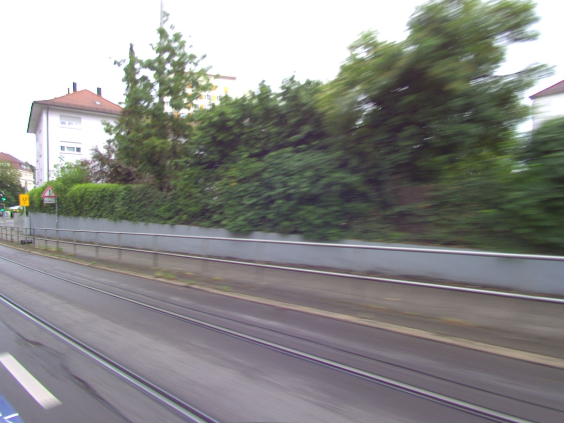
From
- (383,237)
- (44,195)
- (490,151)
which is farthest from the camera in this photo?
(44,195)

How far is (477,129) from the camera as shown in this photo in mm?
6716

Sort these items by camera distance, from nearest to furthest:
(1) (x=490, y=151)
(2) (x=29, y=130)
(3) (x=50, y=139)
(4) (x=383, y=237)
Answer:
(4) (x=383, y=237) → (1) (x=490, y=151) → (3) (x=50, y=139) → (2) (x=29, y=130)

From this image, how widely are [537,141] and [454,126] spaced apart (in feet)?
4.22

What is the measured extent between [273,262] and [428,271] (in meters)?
3.86

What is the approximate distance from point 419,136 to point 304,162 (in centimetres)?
278

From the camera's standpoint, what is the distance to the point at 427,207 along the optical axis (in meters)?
7.28

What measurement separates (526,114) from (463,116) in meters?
1.94

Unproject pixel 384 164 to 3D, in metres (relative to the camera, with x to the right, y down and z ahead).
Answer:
(2.21, -0.98, 7.77)

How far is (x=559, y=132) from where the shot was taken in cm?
595

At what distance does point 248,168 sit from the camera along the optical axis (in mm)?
10322

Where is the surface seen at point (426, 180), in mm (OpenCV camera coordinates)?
(3153, -654, 7898)

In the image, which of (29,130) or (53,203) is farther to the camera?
(29,130)

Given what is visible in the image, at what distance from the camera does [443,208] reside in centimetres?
705

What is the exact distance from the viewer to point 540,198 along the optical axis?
592 centimetres

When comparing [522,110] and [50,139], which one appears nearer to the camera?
[522,110]

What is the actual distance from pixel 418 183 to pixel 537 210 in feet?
6.82

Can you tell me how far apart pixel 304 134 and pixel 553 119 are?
5.15 metres

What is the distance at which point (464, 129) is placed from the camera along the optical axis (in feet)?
22.9

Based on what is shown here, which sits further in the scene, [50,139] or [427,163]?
[50,139]

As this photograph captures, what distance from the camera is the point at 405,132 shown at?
717 cm

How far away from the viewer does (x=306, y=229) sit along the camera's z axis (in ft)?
28.9

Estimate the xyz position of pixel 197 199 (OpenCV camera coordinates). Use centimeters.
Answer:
(-283, -38, 1165)
